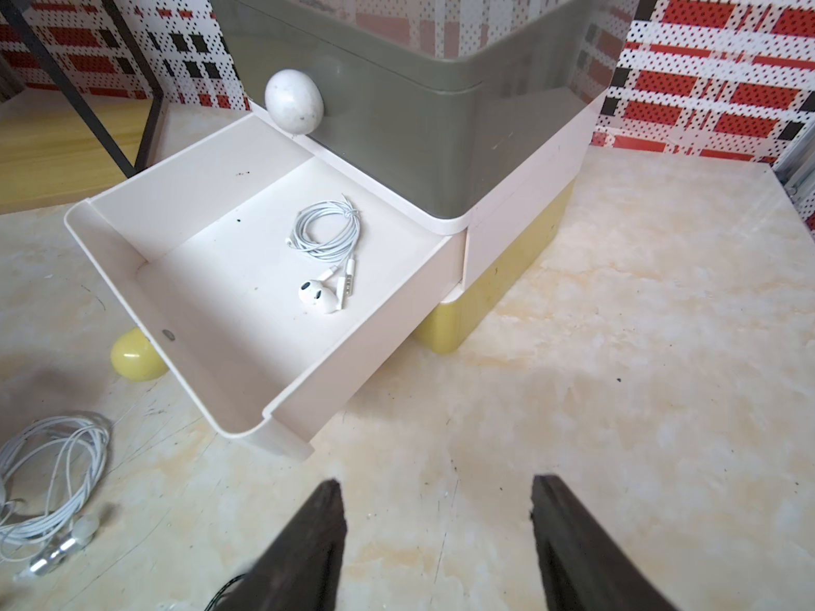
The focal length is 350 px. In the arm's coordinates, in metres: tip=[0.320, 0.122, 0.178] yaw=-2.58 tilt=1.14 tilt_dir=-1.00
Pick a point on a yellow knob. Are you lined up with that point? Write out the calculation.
Yellow knob: at (136, 360)
Going straight down, the gripper lands at: (436, 565)
Gap right in the image: about -0.164 m
Gap up in the image: about 0.075 m
Image right, in the arm's axes = (cos(yaw), sin(yaw)) = (cos(-2.58), sin(-2.58)) = (-0.846, -0.533)
Image up, in the arm's axes = (-sin(yaw), cos(yaw)) = (0.533, -0.846)
Move = gap right * image right + gap up * image up = -0.164 * (-0.846, -0.533) + 0.075 * (0.533, -0.846) = (0.179, 0.024) m
New position = tip + move = (0.320, 0.122) + (0.179, 0.024) = (0.499, 0.146) m
Distance to move = sqrt(0.179^2 + 0.024^2) = 0.181 m
Lined up (within 0.02 m)? 0.181 >= 0.02, so no
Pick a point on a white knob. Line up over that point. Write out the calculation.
White knob: at (295, 105)
Going straight down, the gripper lands at: (436, 565)
Gap right in the image: about -0.076 m
Gap up in the image: about 0.168 m
Image right, in the arm's axes = (cos(yaw), sin(yaw)) = (cos(-2.58), sin(-2.58)) = (-0.846, -0.533)
Image up, in the arm's axes = (-sin(yaw), cos(yaw)) = (0.533, -0.846)
Move = gap right * image right + gap up * image up = -0.076 * (-0.846, -0.533) + 0.168 * (0.533, -0.846) = (0.154, -0.102) m
New position = tip + move = (0.320, 0.122) + (0.154, -0.102) = (0.474, 0.020) m
Distance to move = sqrt(0.154^2 + (-0.102)^2) = 0.185 m
Lined up already (within 0.02 m)? 0.185 >= 0.02, so no
